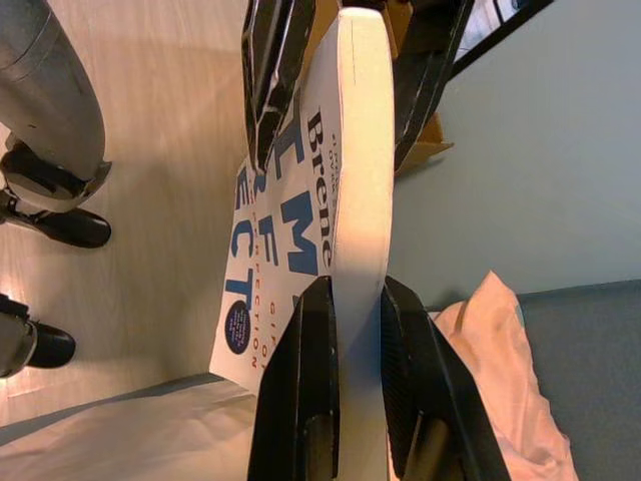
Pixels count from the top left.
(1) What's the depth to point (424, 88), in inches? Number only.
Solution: 4.9
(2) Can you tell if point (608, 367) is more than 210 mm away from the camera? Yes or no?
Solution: Yes
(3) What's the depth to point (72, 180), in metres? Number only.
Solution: 0.448
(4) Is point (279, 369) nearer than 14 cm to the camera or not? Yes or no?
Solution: Yes
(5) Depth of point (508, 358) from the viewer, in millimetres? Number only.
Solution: 538
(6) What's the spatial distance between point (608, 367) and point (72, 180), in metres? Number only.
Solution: 0.658
